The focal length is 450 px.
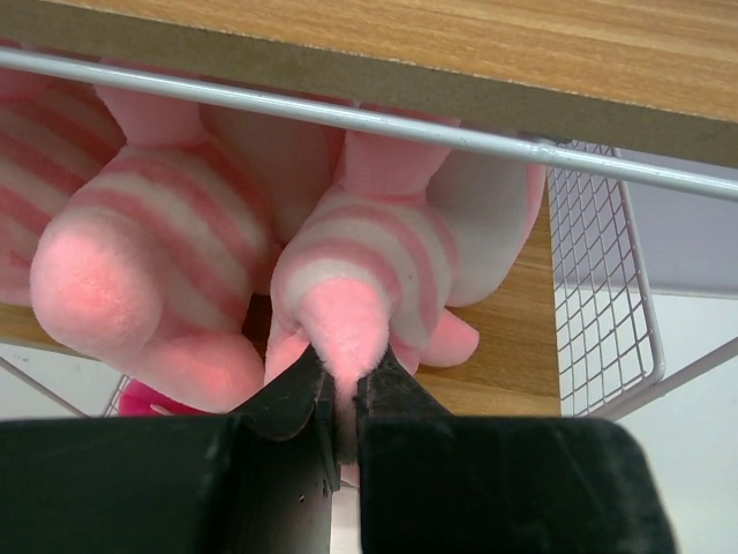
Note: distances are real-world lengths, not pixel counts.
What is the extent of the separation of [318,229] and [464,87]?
0.077 m

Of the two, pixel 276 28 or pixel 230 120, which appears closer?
pixel 276 28

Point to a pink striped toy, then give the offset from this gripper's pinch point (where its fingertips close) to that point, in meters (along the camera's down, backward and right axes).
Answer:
(369, 271), offset (-0.020, 0.019, 0.005)

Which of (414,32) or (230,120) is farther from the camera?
(230,120)

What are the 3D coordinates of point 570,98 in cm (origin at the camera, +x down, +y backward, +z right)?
(-3.0, -7.2, 3.2)

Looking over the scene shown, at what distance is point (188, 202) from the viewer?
0.154 m

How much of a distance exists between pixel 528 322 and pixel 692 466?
0.363 meters

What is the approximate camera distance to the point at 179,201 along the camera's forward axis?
152mm

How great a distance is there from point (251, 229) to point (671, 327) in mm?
549

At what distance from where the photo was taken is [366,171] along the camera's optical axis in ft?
0.465

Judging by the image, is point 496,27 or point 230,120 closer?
point 496,27

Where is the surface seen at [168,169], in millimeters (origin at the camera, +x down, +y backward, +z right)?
(-39, -152, -69)

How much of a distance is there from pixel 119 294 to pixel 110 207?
0.029 m

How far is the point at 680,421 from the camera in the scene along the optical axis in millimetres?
472

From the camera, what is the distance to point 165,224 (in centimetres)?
14.8

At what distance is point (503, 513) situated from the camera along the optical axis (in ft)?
0.099

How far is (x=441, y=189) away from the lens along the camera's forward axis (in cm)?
15.4

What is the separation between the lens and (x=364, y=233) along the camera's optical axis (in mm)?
138
